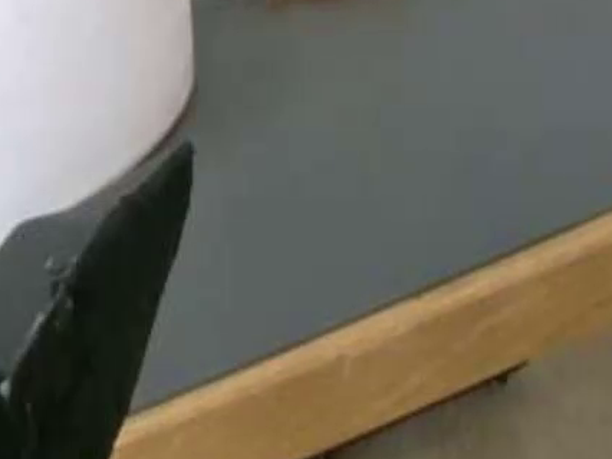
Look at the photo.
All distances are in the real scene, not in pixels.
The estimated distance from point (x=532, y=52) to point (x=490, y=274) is 11.3 centimetres.
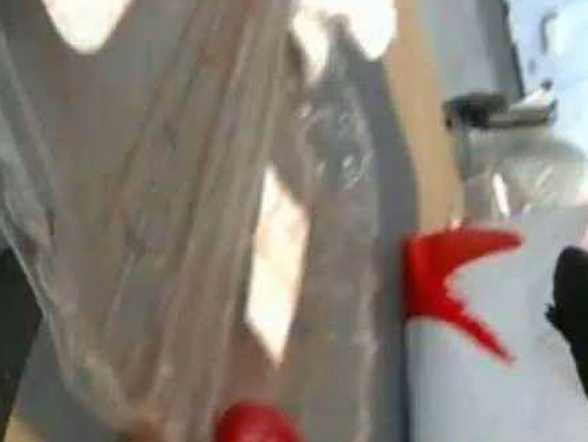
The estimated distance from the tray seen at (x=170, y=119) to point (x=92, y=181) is 4.6 centimetres.
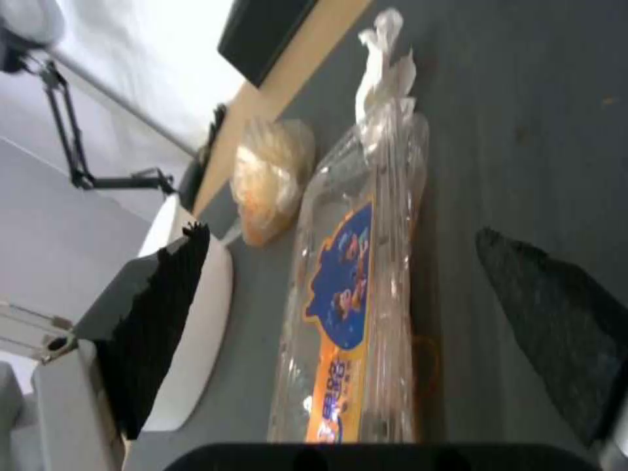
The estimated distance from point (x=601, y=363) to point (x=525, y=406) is 7.2 centimetres.
